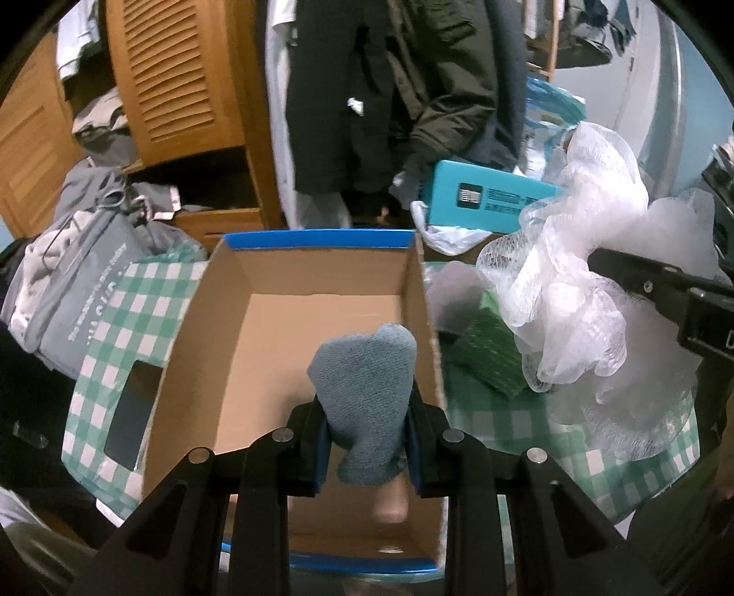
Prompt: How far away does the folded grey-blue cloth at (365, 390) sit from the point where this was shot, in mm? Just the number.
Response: 88

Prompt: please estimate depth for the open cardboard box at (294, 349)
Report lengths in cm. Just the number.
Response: 33.0

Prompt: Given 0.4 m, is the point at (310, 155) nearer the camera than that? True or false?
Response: False

